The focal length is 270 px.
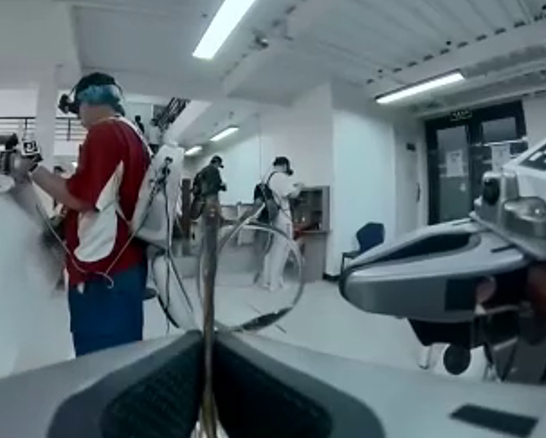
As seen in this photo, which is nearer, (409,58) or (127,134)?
(127,134)

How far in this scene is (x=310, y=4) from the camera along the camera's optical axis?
190.8cm

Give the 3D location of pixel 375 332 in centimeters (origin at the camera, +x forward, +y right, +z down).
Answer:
(224.1, 88.2, 94.0)

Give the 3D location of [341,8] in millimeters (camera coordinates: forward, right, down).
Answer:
(2052, 705, -1820)

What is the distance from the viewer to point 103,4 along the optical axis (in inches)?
54.75

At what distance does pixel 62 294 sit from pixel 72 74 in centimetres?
269.6

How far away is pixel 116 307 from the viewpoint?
844mm

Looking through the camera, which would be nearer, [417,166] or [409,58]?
[409,58]

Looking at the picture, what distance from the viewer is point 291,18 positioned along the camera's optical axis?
212.4cm

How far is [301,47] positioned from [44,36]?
8.923 feet

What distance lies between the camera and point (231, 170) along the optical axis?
15.404 feet

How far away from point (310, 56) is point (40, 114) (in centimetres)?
332.3

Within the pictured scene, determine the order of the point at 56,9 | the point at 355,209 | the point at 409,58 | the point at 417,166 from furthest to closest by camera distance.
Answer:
the point at 417,166, the point at 355,209, the point at 409,58, the point at 56,9

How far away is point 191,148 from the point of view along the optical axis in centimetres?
442.7

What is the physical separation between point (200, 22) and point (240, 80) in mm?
1092

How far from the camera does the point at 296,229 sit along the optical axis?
3.538 meters

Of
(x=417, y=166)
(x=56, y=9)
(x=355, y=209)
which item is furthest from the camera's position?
(x=417, y=166)

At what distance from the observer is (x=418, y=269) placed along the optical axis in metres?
0.153

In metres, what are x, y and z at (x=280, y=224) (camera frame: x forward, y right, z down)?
(3.187, 0.087, 0.063)

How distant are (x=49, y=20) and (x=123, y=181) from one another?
2279mm

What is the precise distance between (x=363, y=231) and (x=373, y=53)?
85.26 inches

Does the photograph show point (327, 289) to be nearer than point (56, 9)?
No

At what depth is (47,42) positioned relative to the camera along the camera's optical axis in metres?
1.792
